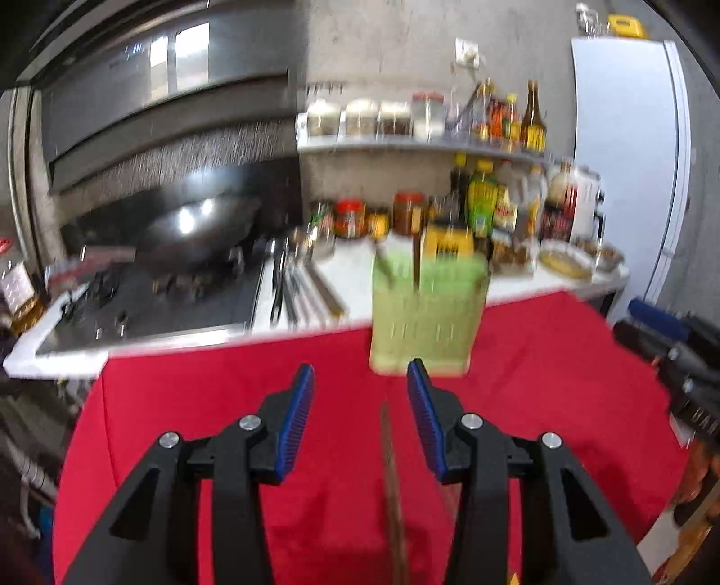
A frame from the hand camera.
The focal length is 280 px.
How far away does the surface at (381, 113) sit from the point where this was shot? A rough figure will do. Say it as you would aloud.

Fifty-seven centimetres

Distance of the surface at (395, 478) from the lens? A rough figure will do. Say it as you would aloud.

Twenty-three centimetres

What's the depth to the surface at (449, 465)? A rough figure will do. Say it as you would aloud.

Six centimetres

